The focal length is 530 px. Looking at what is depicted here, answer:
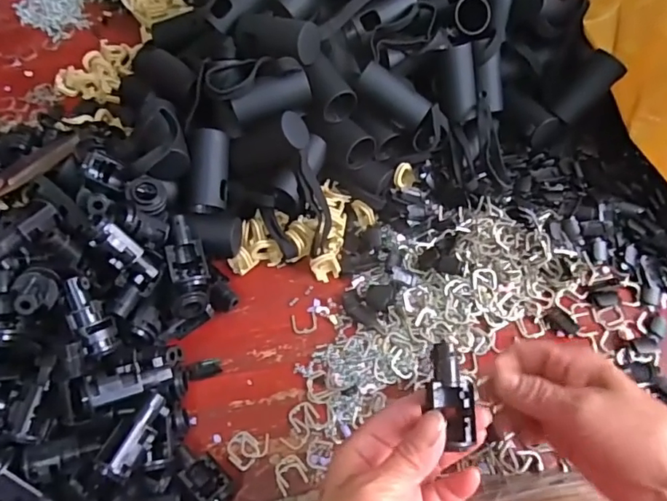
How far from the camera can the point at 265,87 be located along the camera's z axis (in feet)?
1.301

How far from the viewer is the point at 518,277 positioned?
1.376 ft

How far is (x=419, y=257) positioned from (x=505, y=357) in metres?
0.131

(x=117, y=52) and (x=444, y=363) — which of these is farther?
(x=117, y=52)

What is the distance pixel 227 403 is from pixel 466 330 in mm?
185

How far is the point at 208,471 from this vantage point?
14.10 inches

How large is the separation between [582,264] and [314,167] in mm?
229

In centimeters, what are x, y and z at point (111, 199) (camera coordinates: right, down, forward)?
(-15.5, -3.6, 37.1)

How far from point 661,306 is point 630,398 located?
177 millimetres

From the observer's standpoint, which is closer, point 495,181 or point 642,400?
point 642,400

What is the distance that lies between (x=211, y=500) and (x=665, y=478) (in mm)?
252

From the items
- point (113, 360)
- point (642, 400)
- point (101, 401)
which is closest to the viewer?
point (642, 400)

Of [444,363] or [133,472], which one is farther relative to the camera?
[133,472]

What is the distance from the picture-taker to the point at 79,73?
1.789 feet

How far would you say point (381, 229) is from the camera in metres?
0.445

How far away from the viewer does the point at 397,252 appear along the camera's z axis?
42.9 centimetres

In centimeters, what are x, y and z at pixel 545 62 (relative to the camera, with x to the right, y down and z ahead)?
(18.4, -16.3, 46.0)

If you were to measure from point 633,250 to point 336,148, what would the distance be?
25.2 cm

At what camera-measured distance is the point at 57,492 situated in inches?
13.11

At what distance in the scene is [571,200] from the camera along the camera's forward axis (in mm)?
435

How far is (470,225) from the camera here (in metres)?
0.434

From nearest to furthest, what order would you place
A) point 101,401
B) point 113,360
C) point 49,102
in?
point 101,401 → point 113,360 → point 49,102

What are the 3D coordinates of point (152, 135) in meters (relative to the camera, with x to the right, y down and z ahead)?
(-0.133, -0.085, 0.389)
